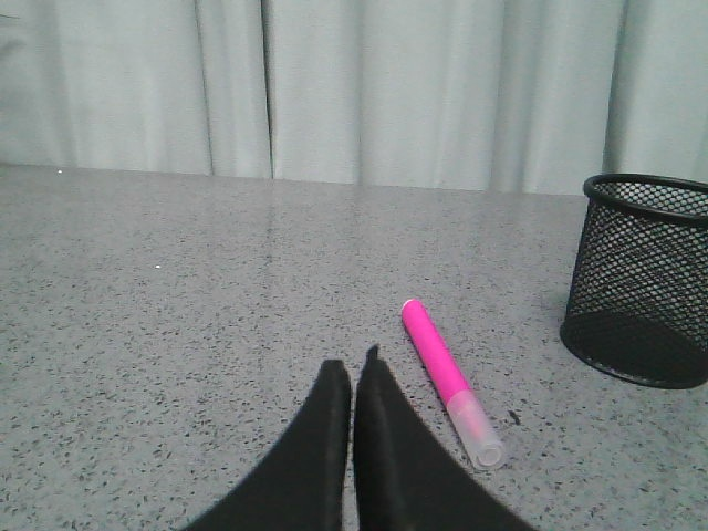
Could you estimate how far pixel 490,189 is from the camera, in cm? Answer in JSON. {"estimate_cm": 67.6}
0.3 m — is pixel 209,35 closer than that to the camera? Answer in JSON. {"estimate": false}
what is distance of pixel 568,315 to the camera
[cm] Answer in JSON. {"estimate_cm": 33.4}
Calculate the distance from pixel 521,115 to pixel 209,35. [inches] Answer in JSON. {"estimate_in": 14.6}
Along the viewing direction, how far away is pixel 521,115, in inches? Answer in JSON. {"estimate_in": 25.7}
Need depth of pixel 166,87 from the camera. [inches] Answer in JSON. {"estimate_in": 24.5}
